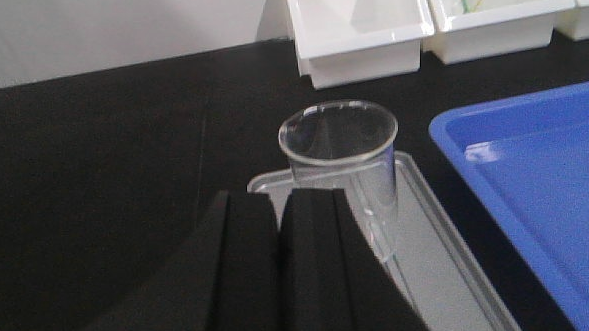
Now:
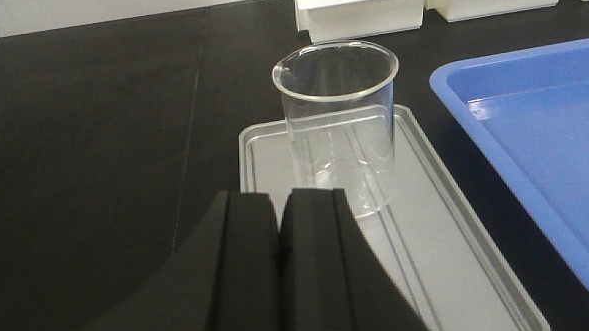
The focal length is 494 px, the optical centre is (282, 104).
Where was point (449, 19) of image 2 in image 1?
[445, 61]
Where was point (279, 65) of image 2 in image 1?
[284, 126]
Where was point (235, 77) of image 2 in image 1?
[241, 124]
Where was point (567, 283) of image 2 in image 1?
[566, 329]
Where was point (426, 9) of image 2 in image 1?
[423, 51]
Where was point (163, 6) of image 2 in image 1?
[168, 52]
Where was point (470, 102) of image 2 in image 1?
[468, 148]
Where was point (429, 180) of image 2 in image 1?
[432, 227]
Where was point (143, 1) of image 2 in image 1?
[149, 48]
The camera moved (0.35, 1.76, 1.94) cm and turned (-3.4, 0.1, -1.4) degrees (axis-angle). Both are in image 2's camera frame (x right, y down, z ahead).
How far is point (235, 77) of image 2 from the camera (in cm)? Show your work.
Match in image 1: (241, 124)
Lens distortion: small
Corrected for the turn = (241, 124) rotated by (3.4, -0.1, 1.4) degrees = (240, 94)
Shift in y = 94 - 77 = 17 px
Pixels from centre = 94 - 104 = -10 px
Depth = (focal length × move down - pixels from centre × move ahead) / shift = (494 × 1.76 - (-10) × 1.94) / 17 = (869.44 - (-19.4)) / 17 = 888.84 / 17 = 52.3 cm
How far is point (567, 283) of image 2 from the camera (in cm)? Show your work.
Match in image 1: (566, 329)
Lens distortion: small
Corrected for the turn = (566, 329) rotated by (3.4, -0.1, 1.4) degrees = (553, 301)
Shift in y = 301 - 283 = 18 px
Pixels from centre = 301 - 104 = 197 px
Depth = (focal length × move down - pixels from centre × move ahead) / shift = (494 × 1.76 - 197 × 1.94) / 18 = (869.44 - 382.18) / 18 = 487.26 / 18 = 27.1 cm
